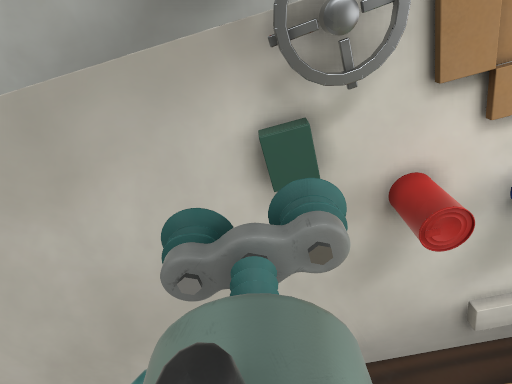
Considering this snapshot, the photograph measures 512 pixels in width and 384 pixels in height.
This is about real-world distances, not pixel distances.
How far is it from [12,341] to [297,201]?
37.08 inches

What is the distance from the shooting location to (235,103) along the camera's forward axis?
1.603ft

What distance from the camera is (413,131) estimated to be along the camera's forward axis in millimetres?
516

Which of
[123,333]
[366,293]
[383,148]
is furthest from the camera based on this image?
[123,333]

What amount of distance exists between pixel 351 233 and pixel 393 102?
25.7 cm

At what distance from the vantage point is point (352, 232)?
0.613m

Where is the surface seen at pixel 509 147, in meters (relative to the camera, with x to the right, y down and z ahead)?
(0.435, -0.076, 0.534)

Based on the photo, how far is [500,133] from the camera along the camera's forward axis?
0.521 metres

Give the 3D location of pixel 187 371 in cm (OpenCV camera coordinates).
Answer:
(-0.9, 2.4, 4.2)

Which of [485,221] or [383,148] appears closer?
[383,148]

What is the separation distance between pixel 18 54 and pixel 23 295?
102.8 cm

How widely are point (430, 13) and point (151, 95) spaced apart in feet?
1.378

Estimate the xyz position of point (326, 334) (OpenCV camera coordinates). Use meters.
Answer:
(0.014, 0.028, 0.062)

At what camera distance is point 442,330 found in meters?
0.762

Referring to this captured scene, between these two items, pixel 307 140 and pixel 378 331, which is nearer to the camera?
pixel 307 140

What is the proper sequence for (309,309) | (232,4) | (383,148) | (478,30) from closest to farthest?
1. (309,309)
2. (478,30)
3. (383,148)
4. (232,4)

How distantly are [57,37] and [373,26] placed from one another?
1.247 m

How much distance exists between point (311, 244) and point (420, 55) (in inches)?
18.63

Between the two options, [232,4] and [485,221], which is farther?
[232,4]

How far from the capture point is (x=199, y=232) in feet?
0.402

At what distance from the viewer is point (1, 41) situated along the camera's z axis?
1195mm

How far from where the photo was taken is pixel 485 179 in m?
0.563

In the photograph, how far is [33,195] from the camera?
1.835ft
